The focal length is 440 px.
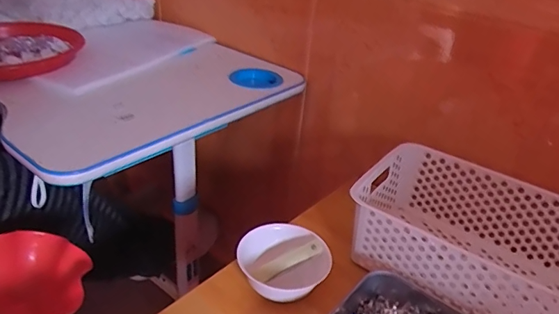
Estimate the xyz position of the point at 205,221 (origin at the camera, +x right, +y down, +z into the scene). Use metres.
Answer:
(-0.206, 0.179, 1.227)

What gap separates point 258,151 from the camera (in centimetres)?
110.0

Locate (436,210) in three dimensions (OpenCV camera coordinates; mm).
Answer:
(249, 85, 700)

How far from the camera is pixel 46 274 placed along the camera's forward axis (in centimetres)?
57.7

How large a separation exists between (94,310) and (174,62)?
614 millimetres

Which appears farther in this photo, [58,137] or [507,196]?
[58,137]

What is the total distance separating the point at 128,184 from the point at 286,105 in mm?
546

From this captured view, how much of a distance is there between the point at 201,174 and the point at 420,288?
0.702m

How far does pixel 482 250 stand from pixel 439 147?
0.563 feet

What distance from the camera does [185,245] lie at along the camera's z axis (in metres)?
0.959

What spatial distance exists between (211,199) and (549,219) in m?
0.809

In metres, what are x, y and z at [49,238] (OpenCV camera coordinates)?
(-0.312, 0.111, 0.599)

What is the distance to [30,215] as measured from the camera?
0.708 meters

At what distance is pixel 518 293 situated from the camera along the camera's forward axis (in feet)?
1.532

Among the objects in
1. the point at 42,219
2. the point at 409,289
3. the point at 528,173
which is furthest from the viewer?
the point at 42,219

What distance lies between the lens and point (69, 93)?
2.222 ft

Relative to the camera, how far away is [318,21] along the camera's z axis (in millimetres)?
780

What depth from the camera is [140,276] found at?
1.042 meters

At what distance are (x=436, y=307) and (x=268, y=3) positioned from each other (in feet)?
1.977

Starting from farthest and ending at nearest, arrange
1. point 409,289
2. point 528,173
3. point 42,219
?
1. point 42,219
2. point 528,173
3. point 409,289

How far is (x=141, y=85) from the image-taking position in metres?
0.792

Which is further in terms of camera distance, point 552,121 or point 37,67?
point 37,67

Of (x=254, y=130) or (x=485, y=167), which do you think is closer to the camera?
(x=485, y=167)
